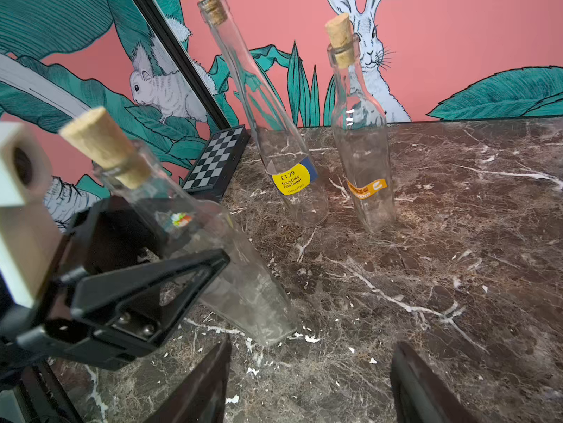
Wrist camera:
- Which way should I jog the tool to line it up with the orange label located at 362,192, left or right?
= right
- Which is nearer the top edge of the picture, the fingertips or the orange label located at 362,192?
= the orange label located at 362,192
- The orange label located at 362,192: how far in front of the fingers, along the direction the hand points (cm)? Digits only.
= 24.1
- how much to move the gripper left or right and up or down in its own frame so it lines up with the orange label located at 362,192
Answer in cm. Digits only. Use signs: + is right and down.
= (7.1, 2.9)
